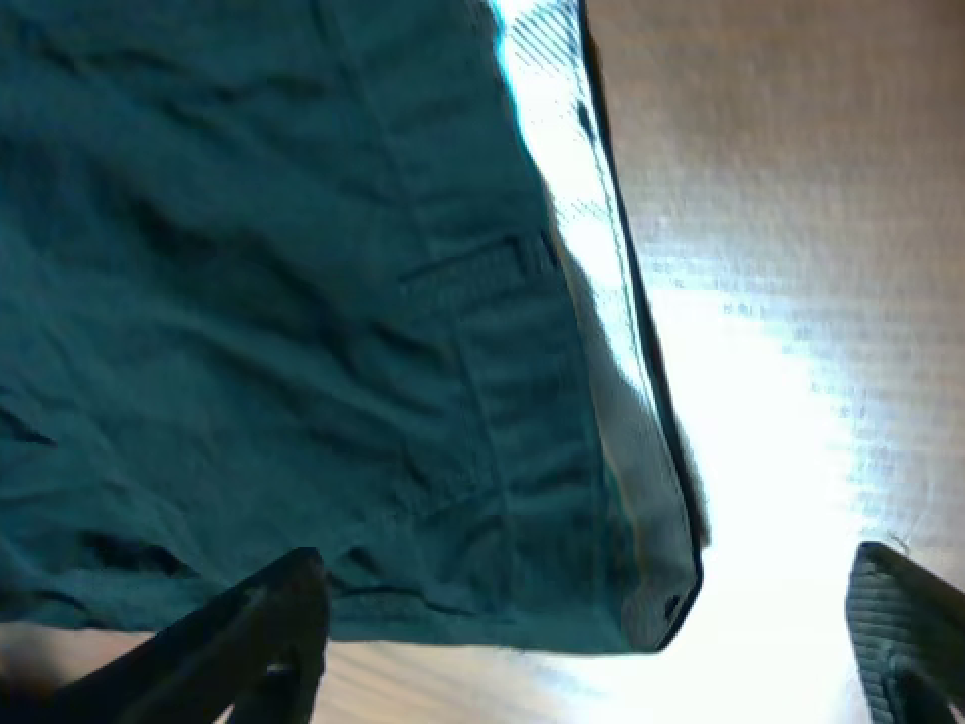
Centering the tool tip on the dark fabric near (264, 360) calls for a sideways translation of 11 centimeters left.
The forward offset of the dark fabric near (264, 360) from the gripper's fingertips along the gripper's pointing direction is 12 centimeters.
